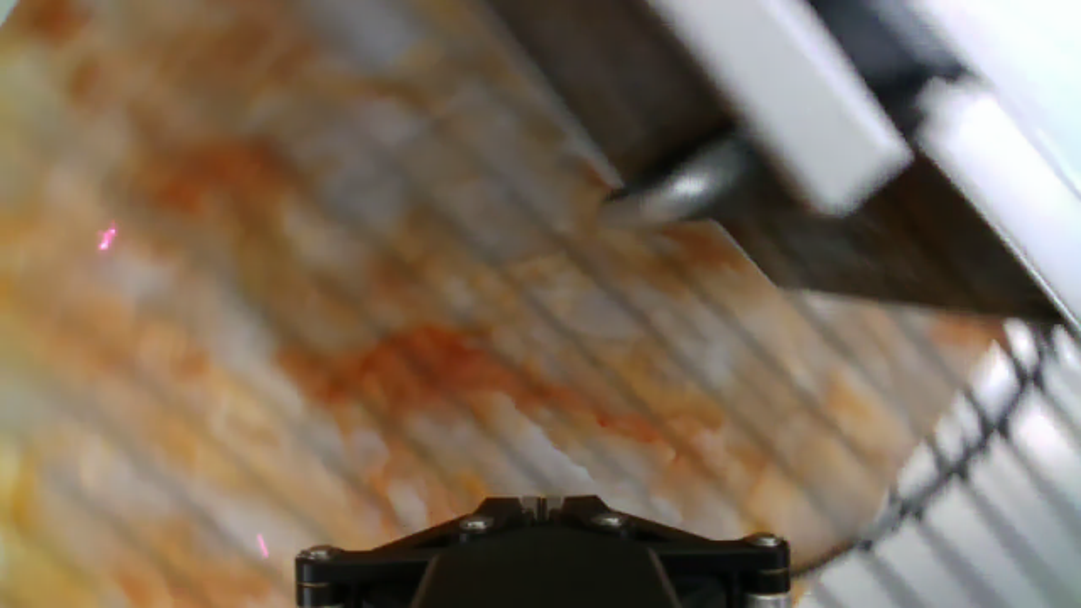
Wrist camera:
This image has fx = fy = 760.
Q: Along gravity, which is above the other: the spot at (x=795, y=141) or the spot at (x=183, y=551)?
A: The spot at (x=795, y=141)
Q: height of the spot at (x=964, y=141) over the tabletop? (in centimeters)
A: Roughly 27.1 centimeters
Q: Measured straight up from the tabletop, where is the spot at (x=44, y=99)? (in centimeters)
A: Roughly 0.0 centimeters
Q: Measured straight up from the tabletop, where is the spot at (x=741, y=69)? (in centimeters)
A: Roughly 26.8 centimeters
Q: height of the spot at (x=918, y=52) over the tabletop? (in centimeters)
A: Roughly 26.9 centimeters
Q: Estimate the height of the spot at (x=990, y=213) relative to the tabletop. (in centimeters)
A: Roughly 27.1 centimeters
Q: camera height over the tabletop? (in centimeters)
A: Roughly 48.6 centimeters
